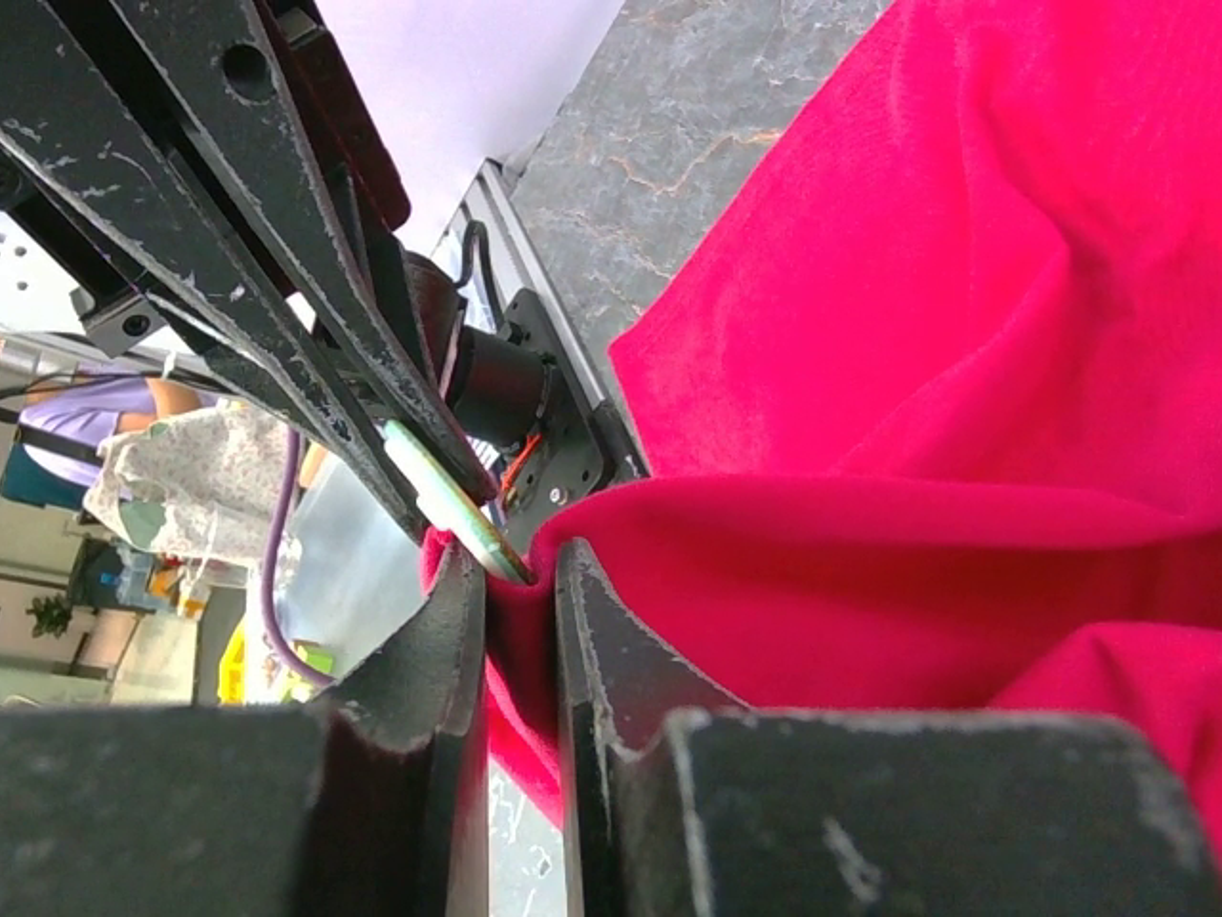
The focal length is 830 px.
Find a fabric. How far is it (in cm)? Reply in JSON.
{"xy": [189, 478], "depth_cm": 85.5}
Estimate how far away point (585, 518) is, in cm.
15.8
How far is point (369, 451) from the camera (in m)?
0.144
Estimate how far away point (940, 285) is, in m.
0.298
